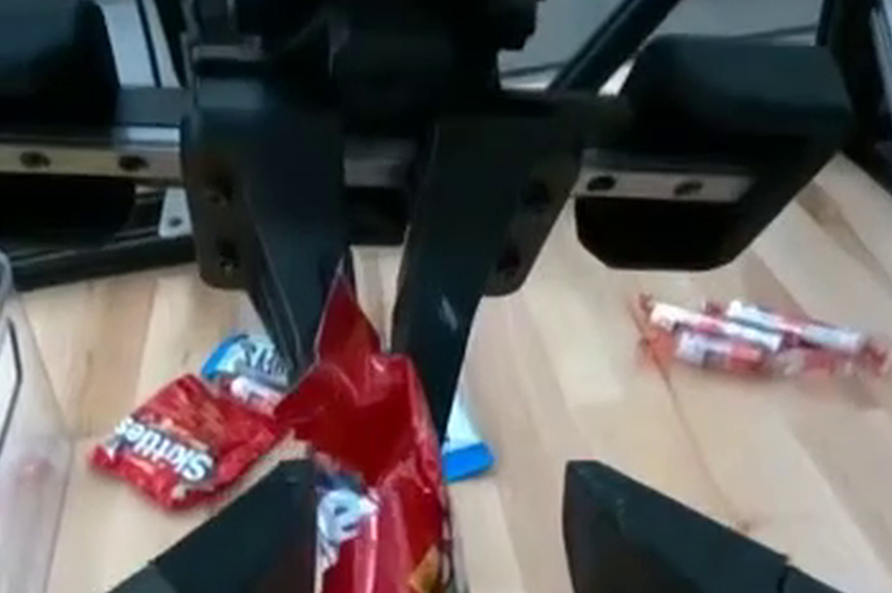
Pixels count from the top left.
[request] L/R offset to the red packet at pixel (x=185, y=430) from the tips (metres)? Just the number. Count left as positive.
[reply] 0.100
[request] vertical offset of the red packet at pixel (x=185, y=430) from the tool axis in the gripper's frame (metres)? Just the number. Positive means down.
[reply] 0.120
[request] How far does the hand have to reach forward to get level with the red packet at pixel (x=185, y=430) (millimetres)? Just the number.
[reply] 272
